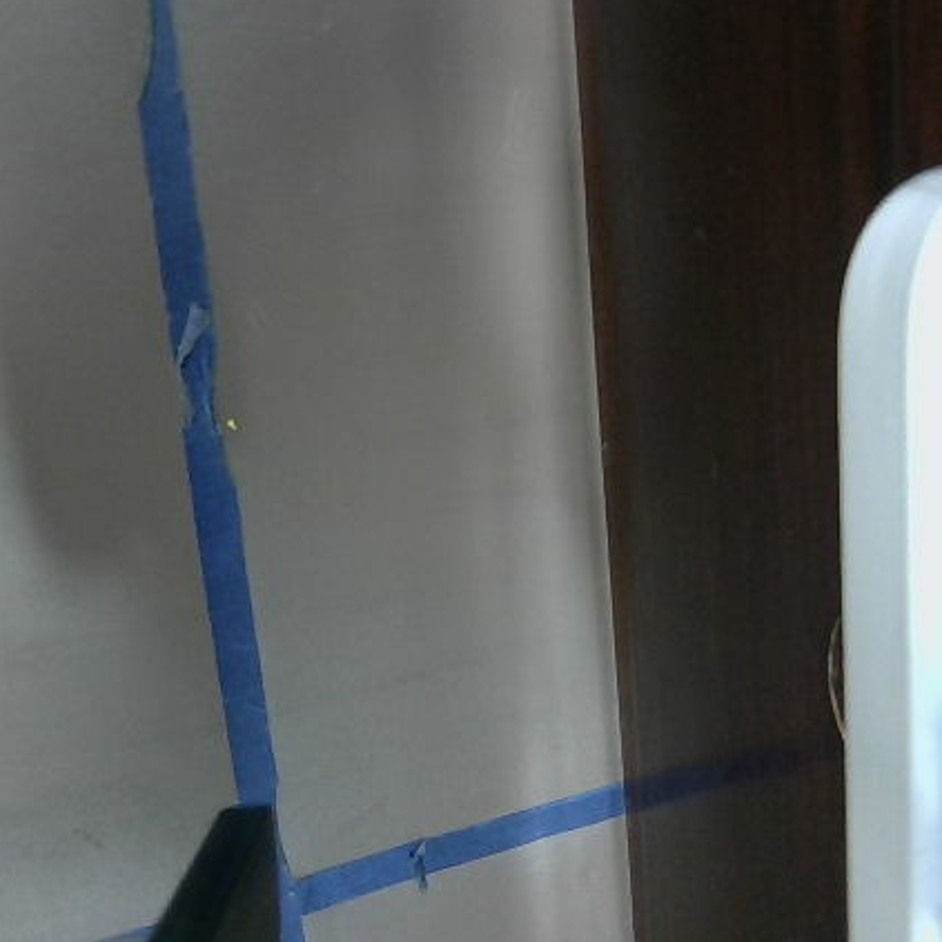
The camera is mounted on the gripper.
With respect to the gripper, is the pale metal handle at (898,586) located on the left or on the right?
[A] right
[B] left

[A] right

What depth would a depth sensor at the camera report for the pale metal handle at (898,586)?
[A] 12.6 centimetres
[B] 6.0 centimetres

[A] 12.6 centimetres

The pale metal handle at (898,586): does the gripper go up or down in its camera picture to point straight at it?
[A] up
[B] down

[A] up

